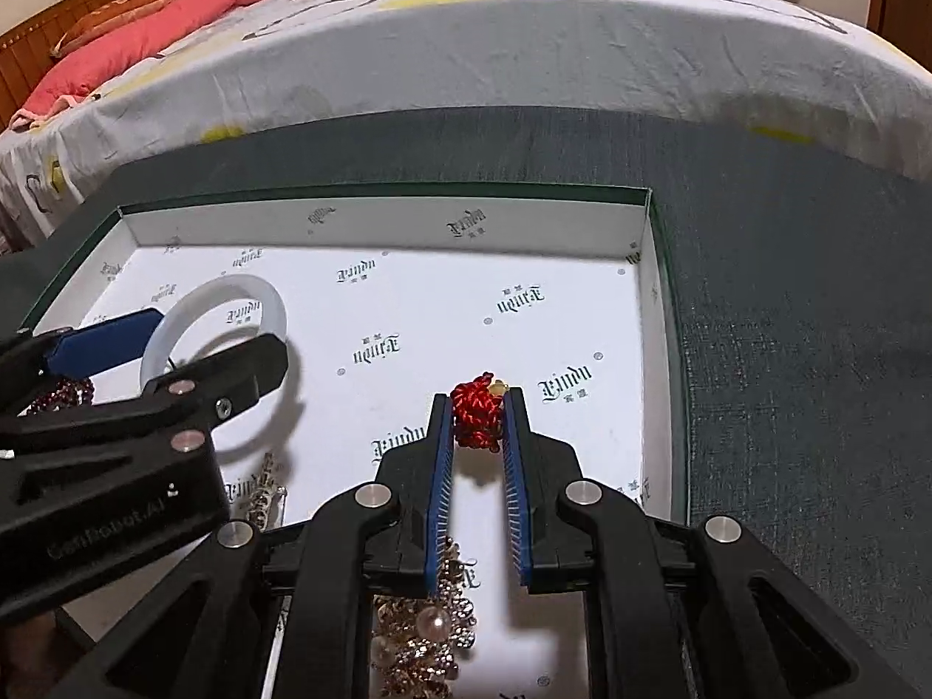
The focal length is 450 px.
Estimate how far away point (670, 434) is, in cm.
10.8
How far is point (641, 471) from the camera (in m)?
0.124
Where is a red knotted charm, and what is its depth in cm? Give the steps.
Position in the image: (476, 409)
Edge pixels: (472, 448), (480, 375)
Size in pixels = sqrt((480 - 472)**2 + (448 - 375)**2) = 73 px
Actual size ~ 2.1 cm
Distance from the camera = focal length * actual size / size in pixels = 450 * 2.1 / 73 = 12.9 cm
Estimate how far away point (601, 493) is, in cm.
7.4
